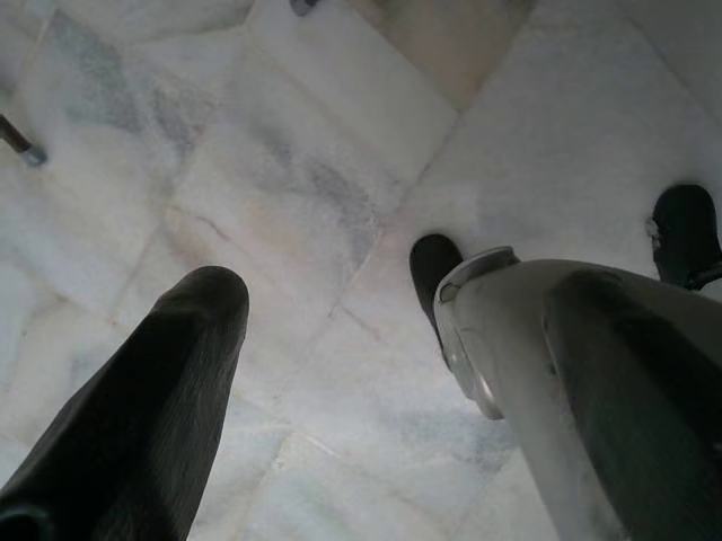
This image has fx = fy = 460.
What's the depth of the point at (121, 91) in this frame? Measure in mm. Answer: 583mm
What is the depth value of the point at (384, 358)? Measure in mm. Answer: 602mm
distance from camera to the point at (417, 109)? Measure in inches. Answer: 21.9in
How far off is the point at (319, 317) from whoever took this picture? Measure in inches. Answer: 23.7in
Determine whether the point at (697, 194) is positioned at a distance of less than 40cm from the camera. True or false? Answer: False
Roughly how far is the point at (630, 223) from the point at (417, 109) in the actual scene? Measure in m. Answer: 0.290m
